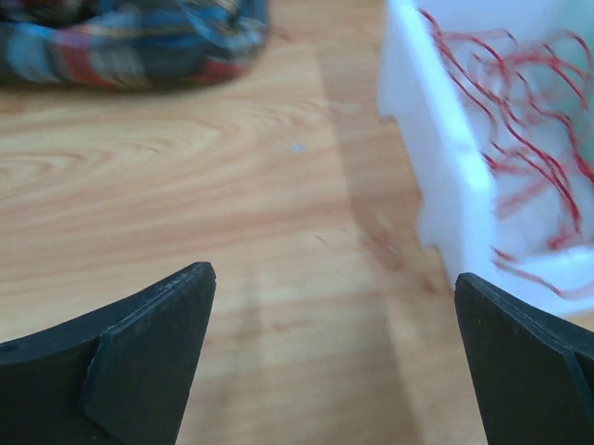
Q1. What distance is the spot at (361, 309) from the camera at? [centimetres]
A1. 20.0 centimetres

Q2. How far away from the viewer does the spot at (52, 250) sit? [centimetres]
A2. 23.2 centimetres

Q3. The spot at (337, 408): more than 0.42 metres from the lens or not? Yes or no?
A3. No

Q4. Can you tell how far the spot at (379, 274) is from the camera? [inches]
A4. 8.2 inches

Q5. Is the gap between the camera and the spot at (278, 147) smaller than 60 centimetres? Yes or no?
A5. Yes

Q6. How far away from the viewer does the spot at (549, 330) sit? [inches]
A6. 3.4 inches

